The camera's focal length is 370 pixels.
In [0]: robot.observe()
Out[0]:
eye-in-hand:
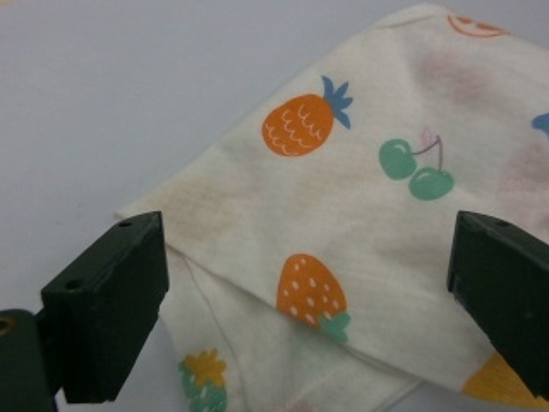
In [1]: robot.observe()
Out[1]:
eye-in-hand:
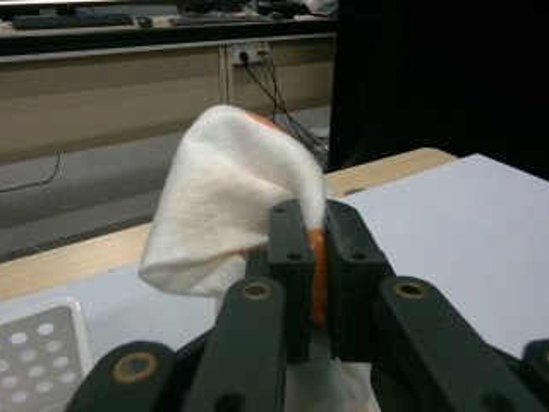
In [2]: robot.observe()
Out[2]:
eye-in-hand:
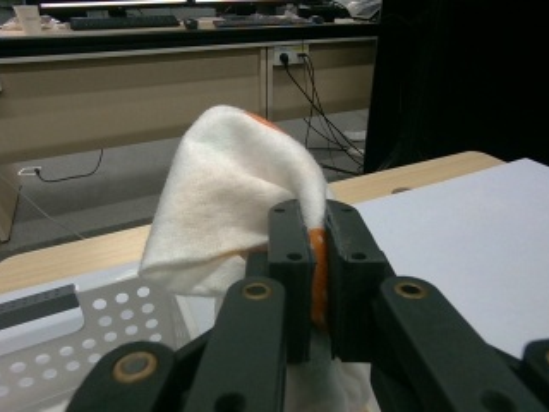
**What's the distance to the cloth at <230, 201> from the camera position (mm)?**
119 mm, roughly.

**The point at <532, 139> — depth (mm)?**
1081 mm from the camera.

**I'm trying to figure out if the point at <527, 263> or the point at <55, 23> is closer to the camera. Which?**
The point at <527, 263> is closer.

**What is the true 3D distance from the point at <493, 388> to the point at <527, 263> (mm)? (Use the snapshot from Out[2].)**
Estimated: 445 mm.

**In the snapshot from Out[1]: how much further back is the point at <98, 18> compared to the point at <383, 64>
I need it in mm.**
233 mm more distance.

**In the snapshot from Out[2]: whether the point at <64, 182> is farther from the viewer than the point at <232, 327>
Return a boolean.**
true

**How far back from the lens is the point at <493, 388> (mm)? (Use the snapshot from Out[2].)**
48 mm, roughly.

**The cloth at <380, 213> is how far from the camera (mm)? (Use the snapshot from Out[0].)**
The depth is 134 mm.

